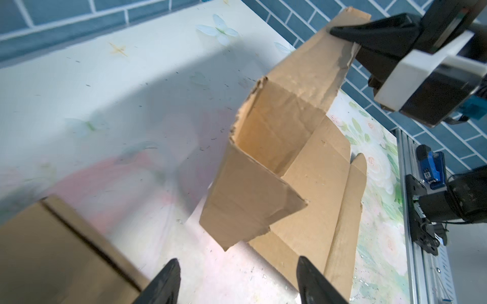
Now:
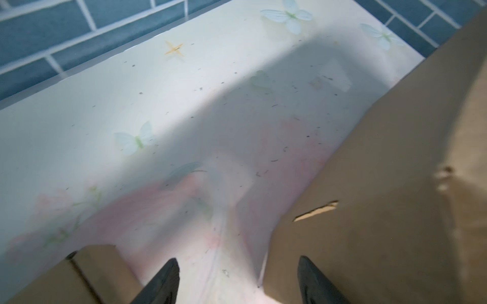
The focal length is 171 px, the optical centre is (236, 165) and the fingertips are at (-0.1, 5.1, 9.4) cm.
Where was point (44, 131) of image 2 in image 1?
out of view
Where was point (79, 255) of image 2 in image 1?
[50, 199]
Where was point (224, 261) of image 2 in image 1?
[178, 213]
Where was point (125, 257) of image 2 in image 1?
[86, 218]
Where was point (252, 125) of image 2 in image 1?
[193, 113]
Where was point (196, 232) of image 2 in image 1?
[151, 194]
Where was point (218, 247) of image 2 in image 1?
[171, 204]
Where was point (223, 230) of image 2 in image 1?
[175, 191]
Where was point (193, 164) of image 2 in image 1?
[144, 143]
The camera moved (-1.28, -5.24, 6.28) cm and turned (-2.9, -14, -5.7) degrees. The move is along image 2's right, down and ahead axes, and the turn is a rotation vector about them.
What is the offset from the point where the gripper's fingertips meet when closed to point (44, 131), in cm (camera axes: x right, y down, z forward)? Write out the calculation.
In image 1: out of view, so can't triangulate
Depth by eye ≈ 18.5 cm
Right of the camera ≈ -20.9 cm
Down from the camera ≈ -3.6 cm
Offset = (right, down, depth) - fingertips = (-20.9, -3.6, 18.5) - (-0.1, 5.1, 9.4) = (-20.8, -8.7, 9.1) cm
Between the fingers? no
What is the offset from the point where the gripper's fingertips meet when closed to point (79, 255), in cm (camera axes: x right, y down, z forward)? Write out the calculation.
In image 1: (50, 199)
Lens distortion: small
Without the rotation = (50, 199) rotated by (2.9, 14, 5.7) degrees = (122, 171)
Shift in y = 171 - 255 = -84 px
Pixels from centre = 171 - 165 = 6 px
Depth = (focal length × move down - pixels from centre × move ahead) / shift = (171 × (-5.24) - 6 × 6.28) / (-84) = (-896.04 - 37.68) / (-84) = -933.72 / (-84) = 11.1 cm
Right of the camera ≈ -10.3 cm
Down from the camera ≈ 5.5 cm
Offset = (right, down, depth) - fingertips = (-10.3, 5.5, 11.1) - (-0.1, 5.1, 9.4) = (-10.2, 0.4, 1.7) cm
Between the fingers? no
